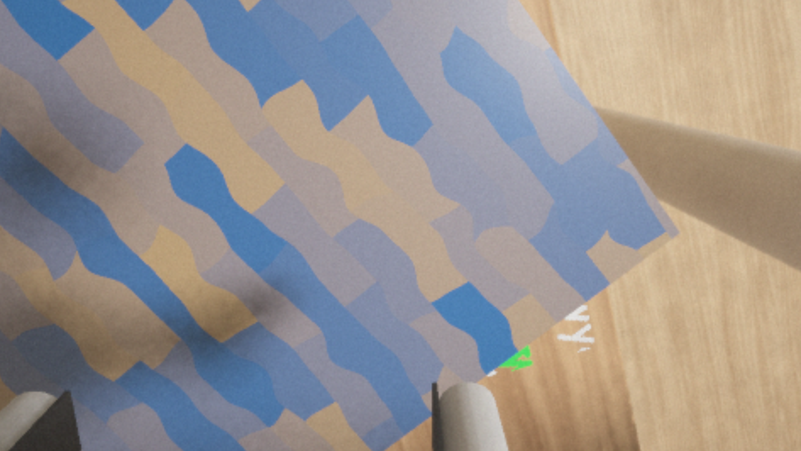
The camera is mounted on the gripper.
Distance from the fingertips to the spot at (566, 443): 0.206 m.
Distance from the fingertips to the spot at (393, 38): 0.152 m.
